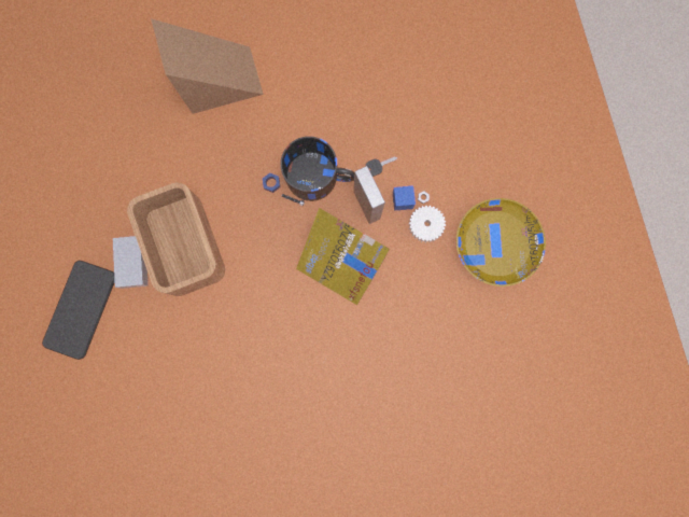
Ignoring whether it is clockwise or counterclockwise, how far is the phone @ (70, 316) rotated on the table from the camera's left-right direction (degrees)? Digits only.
71
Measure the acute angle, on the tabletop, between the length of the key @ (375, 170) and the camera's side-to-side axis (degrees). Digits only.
23
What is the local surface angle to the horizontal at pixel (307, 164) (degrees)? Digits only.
0
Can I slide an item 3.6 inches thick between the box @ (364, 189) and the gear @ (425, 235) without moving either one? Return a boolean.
False
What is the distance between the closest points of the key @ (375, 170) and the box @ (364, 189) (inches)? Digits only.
0.8
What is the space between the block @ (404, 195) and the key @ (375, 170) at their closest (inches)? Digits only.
1.4
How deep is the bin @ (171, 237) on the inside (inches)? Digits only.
2.5
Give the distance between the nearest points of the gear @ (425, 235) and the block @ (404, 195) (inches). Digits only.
0.2
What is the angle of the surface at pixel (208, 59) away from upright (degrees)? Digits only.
39
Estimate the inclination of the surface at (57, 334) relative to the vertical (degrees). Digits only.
90
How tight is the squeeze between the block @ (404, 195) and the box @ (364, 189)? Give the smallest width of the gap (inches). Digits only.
1.0
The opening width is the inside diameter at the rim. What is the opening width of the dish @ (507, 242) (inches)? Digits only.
5.2
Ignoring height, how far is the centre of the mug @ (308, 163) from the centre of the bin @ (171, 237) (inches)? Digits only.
8.9
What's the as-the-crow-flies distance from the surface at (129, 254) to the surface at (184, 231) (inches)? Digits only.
3.5
